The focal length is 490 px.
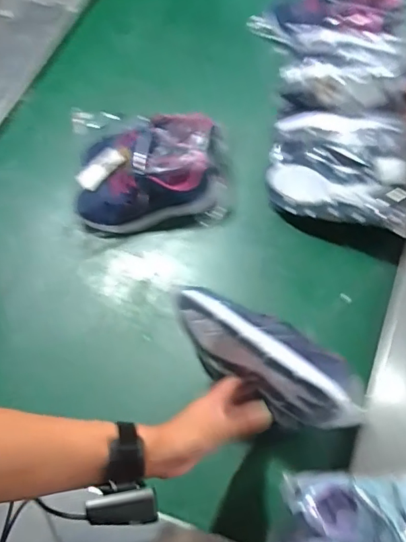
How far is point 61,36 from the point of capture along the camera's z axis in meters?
1.107

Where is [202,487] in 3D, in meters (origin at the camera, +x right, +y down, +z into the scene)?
(0.000, 0.308, 0.661)

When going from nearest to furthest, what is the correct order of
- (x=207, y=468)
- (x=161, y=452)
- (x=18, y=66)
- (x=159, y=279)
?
1. (x=161, y=452)
2. (x=207, y=468)
3. (x=159, y=279)
4. (x=18, y=66)

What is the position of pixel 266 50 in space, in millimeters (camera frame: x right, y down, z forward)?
(145, -471, 1106)

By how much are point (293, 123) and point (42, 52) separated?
1.910 feet

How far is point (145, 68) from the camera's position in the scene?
116.1cm

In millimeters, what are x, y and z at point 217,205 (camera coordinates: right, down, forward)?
(29, -109, 855)

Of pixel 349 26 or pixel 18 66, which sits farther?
pixel 18 66

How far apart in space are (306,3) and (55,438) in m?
0.999

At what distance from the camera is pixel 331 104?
878 mm

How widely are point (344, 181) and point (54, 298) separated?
20.07 inches

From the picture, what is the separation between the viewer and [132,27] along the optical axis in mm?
1144

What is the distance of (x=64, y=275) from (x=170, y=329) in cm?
20.6

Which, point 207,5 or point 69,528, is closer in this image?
point 69,528

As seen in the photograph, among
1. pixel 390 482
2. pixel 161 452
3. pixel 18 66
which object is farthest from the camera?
pixel 18 66

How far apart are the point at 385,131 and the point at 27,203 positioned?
0.628 metres

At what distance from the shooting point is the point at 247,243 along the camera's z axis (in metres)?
0.812

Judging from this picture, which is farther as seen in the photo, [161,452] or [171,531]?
[171,531]

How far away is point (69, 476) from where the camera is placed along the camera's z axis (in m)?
0.466

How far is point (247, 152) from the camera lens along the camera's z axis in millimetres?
1131

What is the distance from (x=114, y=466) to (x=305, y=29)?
87.5 cm

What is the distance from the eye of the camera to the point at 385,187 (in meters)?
0.747

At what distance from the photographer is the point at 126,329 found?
30.71 inches
